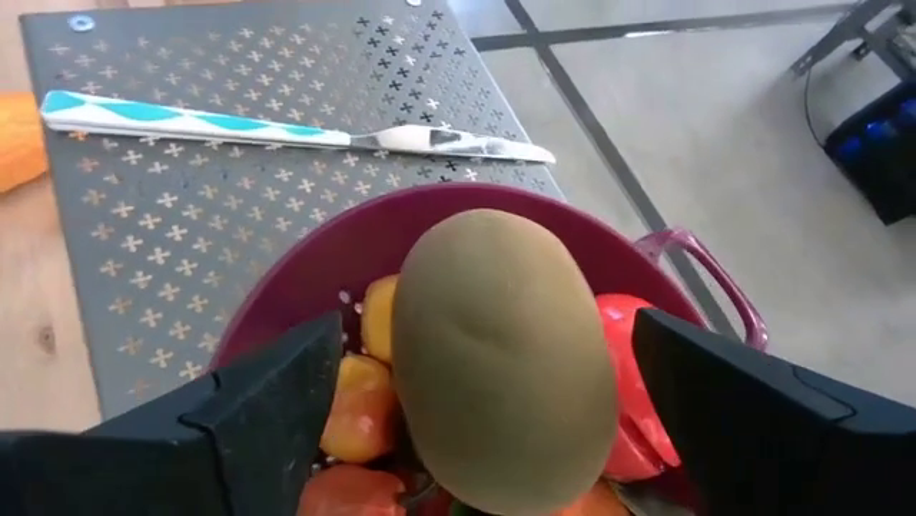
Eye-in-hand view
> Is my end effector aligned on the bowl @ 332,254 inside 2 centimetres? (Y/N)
N
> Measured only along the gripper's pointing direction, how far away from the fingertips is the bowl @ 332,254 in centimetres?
3.0 centimetres ahead.
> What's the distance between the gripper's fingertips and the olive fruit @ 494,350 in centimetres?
Estimated at 1.9 centimetres.
